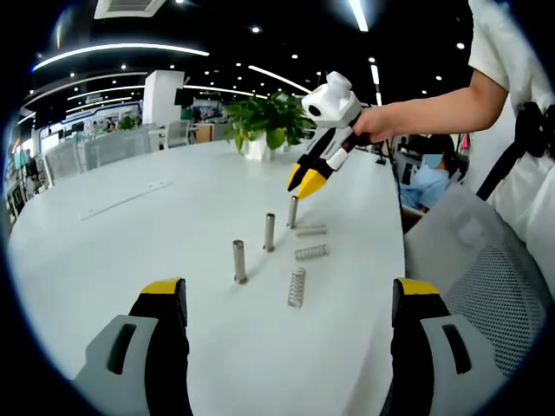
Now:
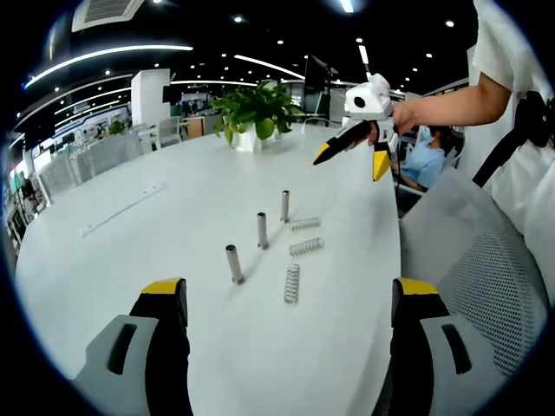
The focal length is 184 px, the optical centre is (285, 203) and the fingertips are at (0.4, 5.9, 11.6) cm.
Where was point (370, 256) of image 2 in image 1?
[374, 265]
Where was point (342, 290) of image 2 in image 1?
[347, 296]
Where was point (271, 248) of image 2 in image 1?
[276, 251]
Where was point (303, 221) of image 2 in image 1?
[310, 228]
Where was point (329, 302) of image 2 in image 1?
[333, 307]
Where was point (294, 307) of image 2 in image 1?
[297, 309]
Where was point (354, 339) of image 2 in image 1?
[354, 342]
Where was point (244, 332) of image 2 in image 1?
[243, 332]
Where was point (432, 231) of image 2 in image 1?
[436, 244]
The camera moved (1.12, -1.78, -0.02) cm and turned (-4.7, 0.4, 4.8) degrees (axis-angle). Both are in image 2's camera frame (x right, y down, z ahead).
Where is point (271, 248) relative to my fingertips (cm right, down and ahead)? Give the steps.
Match in image 1: (276, 251)
Lens distortion: small
Corrected for the turn = (276, 251) rotated by (4.7, -0.4, -4.8) degrees = (278, 236)
Shift in y = 236 - 248 = -12 px
Pixels from centre = 236 - 203 = 33 px
Depth = (focal length × move down - pixels from centre × move ahead) / shift = (184 × (-1.78) - 33 × (-0.02)) / (-12) = (-327.52 - (-0.66)) / (-12) = -326.86 / (-12) = 27.2 cm
Right of the camera ≈ -2.0 cm
Down from the camera ≈ 6.8 cm
Offset = (right, down, depth) - fingertips = (-2.0, 6.8, 27.2) - (0.4, 5.9, 11.6) = (-2.4, 0.9, 15.6) cm
Between the fingers? no
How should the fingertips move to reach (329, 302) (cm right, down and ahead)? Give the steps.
Match in image 1: (333, 307)
Lens distortion: large, but it has little effect on this depth
Corrected for the turn = (333, 307) rotated by (4.7, -0.4, -4.8) degrees = (337, 284)
Shift in y = 284 - 302 = -18 px
Pixels from centre = 284 - 203 = 81 px
Depth = (focal length × move down - pixels from centre × move ahead) / shift = (184 × (-1.78) - 81 × (-0.02)) / (-18) = (-327.52 - (-1.62)) / (-18) = -325.9 / (-18) = 18.1 cm
Right of the camera ≈ 5.0 cm
Down from the camera ≈ 11.3 cm
Offset = (right, down, depth) - fingertips = (5.0, 11.3, 18.1) - (0.4, 5.9, 11.6) = (4.6, 5.4, 6.5) cm
Between the fingers? no
